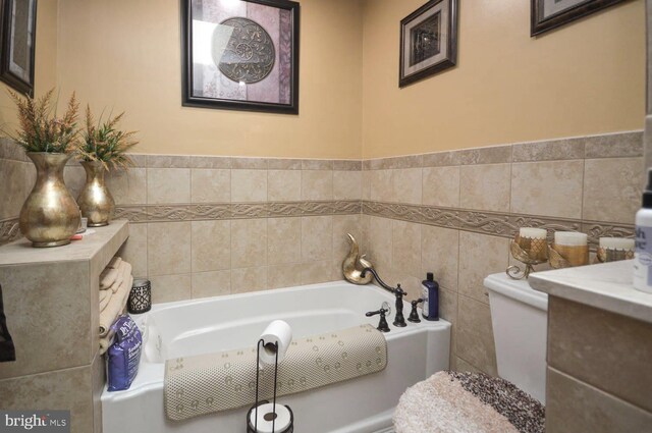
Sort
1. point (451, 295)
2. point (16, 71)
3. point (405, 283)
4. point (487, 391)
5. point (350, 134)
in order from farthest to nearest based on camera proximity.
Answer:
point (350, 134), point (405, 283), point (451, 295), point (16, 71), point (487, 391)

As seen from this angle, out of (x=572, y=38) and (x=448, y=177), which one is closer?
(x=572, y=38)

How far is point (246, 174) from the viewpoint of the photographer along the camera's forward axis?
6.92 ft

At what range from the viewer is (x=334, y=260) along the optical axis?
2400mm

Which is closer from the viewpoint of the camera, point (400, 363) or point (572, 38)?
point (572, 38)

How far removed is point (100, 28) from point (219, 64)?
0.63 m

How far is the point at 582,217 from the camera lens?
45.1 inches

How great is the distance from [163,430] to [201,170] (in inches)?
52.9

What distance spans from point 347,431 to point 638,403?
1.26 metres

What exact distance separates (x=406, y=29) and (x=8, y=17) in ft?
6.06

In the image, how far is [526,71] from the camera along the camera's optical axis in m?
1.31

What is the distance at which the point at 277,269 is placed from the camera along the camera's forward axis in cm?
223

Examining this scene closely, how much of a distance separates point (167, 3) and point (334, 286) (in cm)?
203

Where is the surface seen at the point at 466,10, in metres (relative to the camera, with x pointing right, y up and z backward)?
(0.67, 0.98, -1.56)

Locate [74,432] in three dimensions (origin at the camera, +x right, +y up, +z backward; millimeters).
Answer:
(-799, -687, -1043)

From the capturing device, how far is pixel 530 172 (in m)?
1.31

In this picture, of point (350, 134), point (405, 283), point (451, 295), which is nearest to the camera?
point (451, 295)

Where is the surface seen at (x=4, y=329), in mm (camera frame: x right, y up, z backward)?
(-689, -242, -703)

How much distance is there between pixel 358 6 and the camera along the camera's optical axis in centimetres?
237

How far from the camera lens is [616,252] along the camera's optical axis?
0.96 m

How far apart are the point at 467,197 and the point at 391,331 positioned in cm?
75

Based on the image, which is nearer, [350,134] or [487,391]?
[487,391]

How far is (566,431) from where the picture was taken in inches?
21.0
